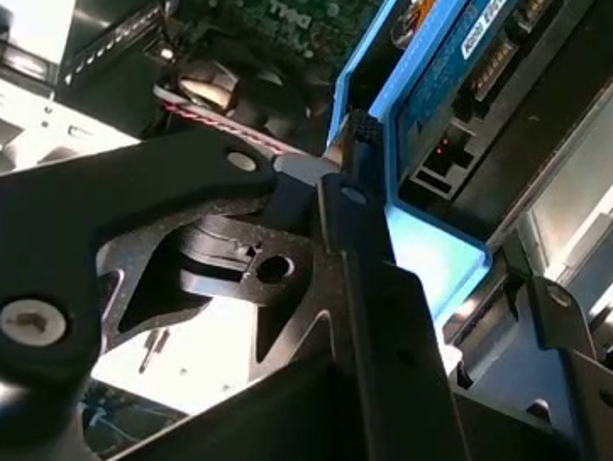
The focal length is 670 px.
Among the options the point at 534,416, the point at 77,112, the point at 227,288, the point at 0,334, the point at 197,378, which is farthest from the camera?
the point at 197,378

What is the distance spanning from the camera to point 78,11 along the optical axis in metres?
0.286

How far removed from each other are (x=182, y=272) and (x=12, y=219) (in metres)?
0.036

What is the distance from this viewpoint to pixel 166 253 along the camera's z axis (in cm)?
11.1

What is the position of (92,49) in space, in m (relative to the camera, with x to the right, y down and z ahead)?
(-0.098, -0.084, 0.323)

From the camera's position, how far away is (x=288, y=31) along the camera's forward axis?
1.345 ft

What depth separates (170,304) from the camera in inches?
4.56

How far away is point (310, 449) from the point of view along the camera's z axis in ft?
0.240

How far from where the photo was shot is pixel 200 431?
0.071m

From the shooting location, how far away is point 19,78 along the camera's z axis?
0.292 metres

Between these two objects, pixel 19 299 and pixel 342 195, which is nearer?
pixel 19 299

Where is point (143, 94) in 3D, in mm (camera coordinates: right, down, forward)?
(-79, -66, 337)

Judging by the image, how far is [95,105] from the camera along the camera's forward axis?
30.2 cm

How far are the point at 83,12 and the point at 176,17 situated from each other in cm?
12.5

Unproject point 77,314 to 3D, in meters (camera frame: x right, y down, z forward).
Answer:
(-0.024, 0.009, 0.073)

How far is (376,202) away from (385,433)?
0.054 meters

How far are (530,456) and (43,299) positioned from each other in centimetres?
6.2

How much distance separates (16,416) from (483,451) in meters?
0.053

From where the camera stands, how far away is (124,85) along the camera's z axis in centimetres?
33.6

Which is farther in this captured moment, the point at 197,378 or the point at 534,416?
the point at 197,378

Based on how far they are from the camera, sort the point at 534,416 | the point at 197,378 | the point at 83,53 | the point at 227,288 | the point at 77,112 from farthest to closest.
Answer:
the point at 197,378 → the point at 83,53 → the point at 77,112 → the point at 227,288 → the point at 534,416

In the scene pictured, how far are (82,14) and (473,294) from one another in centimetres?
22.4

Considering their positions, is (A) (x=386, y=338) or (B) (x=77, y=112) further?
(B) (x=77, y=112)
